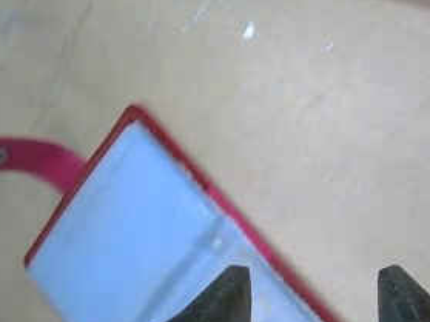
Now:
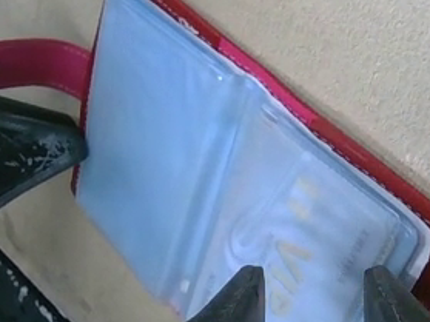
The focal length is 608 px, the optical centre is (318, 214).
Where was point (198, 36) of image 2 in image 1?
[191, 179]
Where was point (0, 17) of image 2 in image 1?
out of view
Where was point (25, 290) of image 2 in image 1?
out of view
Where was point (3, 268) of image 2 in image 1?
out of view
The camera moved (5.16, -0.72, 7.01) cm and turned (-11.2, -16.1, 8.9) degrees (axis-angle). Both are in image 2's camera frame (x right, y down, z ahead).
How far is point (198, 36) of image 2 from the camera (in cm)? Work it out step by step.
Match in image 1: (191, 179)
Lens distortion: small
With the camera's turn undone = (191, 179) rotated by (11.2, 16.1, -8.9) degrees = (349, 66)
Disparity in x = 349 − 198 = 151 px
Pixels from centre = 349 − 318 = 31 px
Depth = (focal length × move right − pixels from centre × move ahead) / disparity = (608 × 5.16 − 31 × 7.01) / 151 = (3137.28 − 217.31) / 151 = 2919.97 / 151 = 19.3 cm
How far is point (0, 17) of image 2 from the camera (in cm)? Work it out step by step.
Match in image 1: out of view, so can't triangulate
Depth ≈ 27.3 cm
